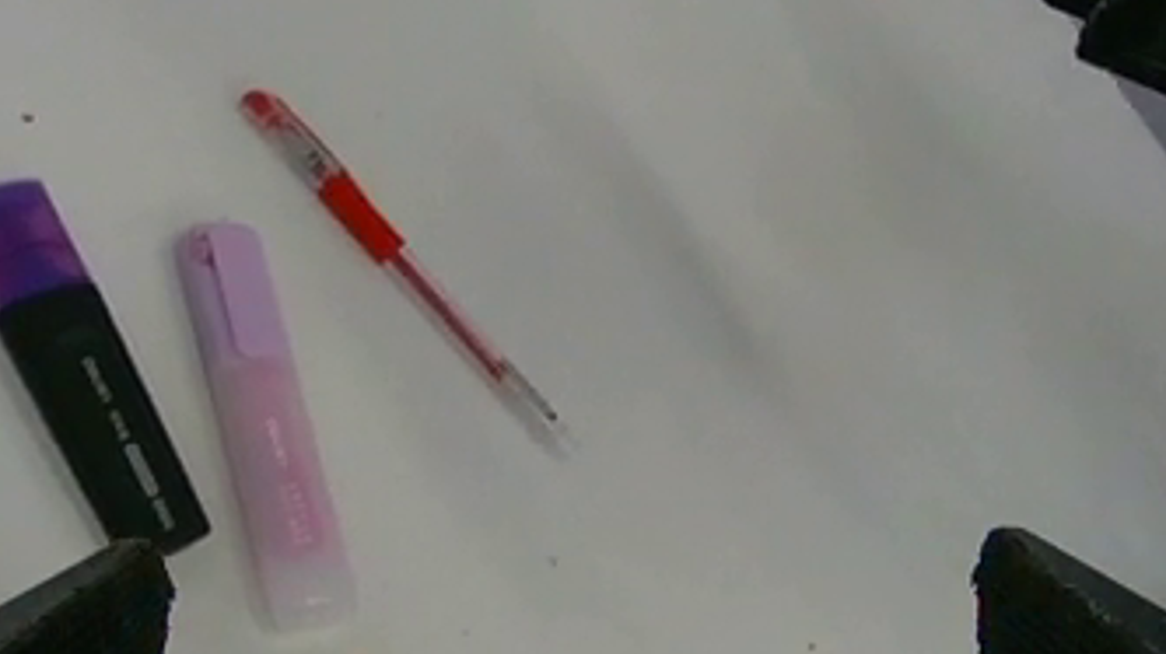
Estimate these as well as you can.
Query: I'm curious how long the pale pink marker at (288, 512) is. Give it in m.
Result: Estimated 0.113 meters.
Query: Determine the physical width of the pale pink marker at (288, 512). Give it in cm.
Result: About 2.3 centimeters, judging by the image.
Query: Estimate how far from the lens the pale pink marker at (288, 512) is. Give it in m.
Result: About 0.357 meters from the camera.
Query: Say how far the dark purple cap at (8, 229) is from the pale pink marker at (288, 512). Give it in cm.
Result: roughly 10.1 centimeters
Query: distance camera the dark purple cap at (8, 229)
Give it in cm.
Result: 34.7 centimeters from the camera.
